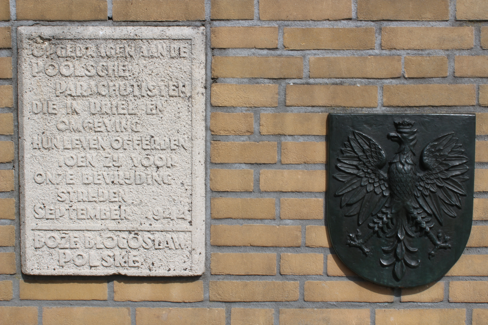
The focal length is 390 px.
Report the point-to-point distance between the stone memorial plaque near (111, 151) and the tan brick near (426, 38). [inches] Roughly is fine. approx. 30 in
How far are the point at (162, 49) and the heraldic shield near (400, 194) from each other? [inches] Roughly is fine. approx. 25 in
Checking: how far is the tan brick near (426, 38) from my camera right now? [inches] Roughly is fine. approx. 35 in
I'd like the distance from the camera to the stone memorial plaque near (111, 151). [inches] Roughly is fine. approx. 35 in
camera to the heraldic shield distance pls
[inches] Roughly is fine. approx. 35 in
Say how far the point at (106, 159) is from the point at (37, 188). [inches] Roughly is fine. approx. 7 in
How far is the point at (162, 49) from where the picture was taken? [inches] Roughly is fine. approx. 35 in
